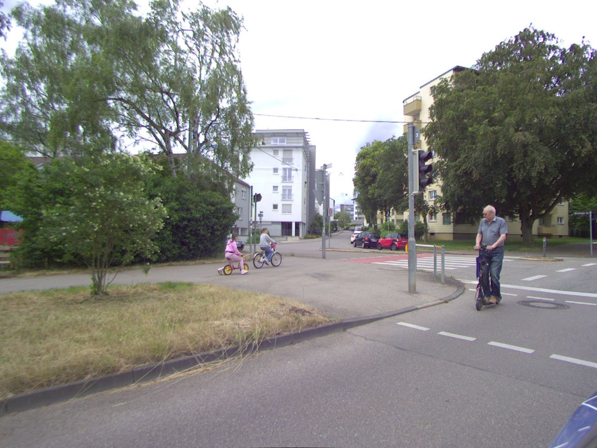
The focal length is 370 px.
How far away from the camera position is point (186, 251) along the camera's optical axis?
49.6 feet

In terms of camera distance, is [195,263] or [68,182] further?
[195,263]

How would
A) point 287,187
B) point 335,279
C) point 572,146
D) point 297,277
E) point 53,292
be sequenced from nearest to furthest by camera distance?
point 53,292 < point 335,279 < point 297,277 < point 572,146 < point 287,187

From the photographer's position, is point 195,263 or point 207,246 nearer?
point 195,263

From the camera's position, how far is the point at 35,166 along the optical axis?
12.4 metres

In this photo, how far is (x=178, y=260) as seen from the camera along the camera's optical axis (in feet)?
48.8

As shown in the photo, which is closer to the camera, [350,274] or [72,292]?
[72,292]

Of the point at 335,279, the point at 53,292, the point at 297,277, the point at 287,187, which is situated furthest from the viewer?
the point at 287,187

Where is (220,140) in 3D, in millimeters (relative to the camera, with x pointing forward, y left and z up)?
(18468, 3899, 4031)

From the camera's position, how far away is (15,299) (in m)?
6.89

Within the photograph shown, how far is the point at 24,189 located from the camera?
1128 cm

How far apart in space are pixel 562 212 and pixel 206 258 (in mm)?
55642

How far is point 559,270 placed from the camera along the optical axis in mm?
12210

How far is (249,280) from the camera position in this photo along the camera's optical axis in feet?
31.6

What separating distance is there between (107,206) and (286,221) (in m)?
57.8

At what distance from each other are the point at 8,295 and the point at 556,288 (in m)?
11.6

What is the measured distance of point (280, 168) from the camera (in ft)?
196

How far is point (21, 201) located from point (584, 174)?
111 ft

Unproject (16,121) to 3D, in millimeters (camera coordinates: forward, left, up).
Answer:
(22993, 17627, 6173)

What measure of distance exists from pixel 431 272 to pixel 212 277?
6.49 metres

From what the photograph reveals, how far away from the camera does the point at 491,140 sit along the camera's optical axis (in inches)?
1042

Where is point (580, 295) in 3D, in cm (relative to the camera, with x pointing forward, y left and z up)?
(790, -597, -146)

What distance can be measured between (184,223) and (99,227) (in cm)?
799
